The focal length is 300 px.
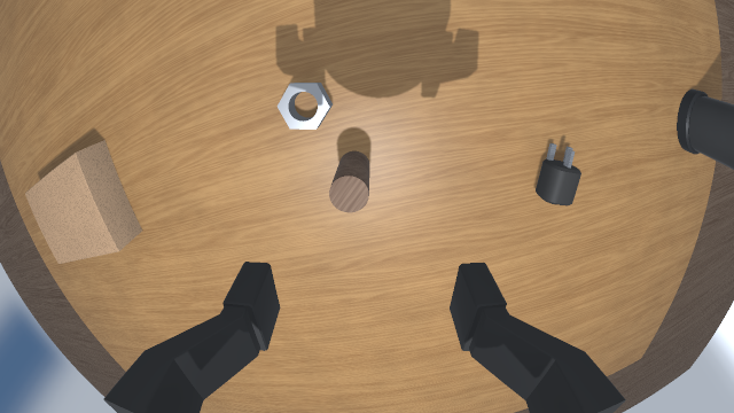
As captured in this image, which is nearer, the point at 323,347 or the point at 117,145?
the point at 117,145

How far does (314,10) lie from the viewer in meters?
0.212

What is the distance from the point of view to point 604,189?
27.4 centimetres

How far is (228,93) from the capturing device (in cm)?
24.2

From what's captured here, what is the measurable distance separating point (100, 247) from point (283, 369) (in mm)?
327

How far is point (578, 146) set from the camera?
0.254 meters

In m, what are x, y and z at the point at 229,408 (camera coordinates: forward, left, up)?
(0.508, 0.305, -0.451)

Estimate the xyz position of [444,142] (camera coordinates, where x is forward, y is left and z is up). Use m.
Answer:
(0.260, -0.070, 0.058)

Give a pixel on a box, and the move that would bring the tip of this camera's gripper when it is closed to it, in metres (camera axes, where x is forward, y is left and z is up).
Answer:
[84, 207], offset (0.136, 0.331, 0.029)

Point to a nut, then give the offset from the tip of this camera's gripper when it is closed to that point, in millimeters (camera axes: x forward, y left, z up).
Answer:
[291,111], offset (135, 63, 109)

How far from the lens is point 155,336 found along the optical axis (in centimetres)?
40.8

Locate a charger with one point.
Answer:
(559, 178)

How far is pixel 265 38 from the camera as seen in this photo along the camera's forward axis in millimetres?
221

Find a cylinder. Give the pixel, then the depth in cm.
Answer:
(351, 182), 20.6 cm

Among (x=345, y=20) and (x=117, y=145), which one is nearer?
(x=345, y=20)

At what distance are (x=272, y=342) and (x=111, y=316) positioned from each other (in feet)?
1.175

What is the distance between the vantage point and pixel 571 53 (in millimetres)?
215

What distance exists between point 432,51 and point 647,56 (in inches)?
10.63

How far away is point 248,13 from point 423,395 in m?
0.588

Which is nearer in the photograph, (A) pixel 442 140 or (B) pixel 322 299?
(A) pixel 442 140

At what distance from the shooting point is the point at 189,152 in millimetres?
266
